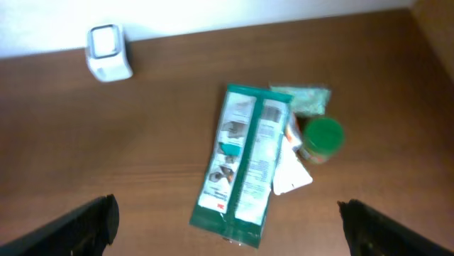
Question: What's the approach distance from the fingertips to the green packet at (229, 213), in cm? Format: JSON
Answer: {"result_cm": 25.9}

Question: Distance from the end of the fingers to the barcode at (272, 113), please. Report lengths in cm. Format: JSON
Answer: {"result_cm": 38.3}

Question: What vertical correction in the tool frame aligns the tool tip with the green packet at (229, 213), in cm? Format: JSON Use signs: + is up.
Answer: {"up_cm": -26.0}

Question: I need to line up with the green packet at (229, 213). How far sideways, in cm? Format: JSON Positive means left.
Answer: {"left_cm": -0.7}

